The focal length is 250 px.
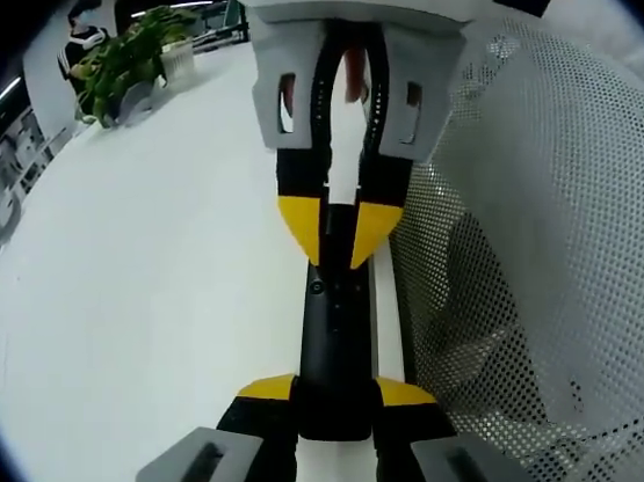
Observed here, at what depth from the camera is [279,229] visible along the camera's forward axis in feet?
0.62

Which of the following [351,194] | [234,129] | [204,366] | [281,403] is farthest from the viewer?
[234,129]

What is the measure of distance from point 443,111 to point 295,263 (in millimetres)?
133

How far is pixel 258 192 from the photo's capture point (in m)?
0.22

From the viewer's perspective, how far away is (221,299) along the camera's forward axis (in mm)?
157

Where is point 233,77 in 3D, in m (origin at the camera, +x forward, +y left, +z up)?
(0.475, 0.221, 0.404)

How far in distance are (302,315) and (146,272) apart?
0.459 ft

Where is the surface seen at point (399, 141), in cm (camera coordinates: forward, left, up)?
(10.0, -3.4, 4.5)

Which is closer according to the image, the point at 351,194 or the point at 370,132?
the point at 370,132

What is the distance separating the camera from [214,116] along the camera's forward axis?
12.96 inches

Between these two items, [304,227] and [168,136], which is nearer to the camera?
[304,227]

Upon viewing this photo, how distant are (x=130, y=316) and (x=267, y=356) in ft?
0.40

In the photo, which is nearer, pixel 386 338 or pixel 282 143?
pixel 282 143

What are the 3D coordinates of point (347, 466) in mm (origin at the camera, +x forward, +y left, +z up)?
(92, -12, -125)

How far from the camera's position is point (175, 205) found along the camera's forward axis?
8.34 inches

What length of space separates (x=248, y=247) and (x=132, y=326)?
0.12 metres

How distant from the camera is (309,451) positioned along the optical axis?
99mm

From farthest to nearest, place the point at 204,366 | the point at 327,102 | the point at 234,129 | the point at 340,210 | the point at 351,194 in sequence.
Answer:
the point at 234,129 > the point at 351,194 > the point at 340,210 > the point at 204,366 > the point at 327,102

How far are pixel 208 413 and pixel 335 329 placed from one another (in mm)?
98

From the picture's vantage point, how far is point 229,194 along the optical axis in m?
0.22

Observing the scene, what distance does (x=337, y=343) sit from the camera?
0.424 ft

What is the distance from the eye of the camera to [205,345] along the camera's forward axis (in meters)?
0.14
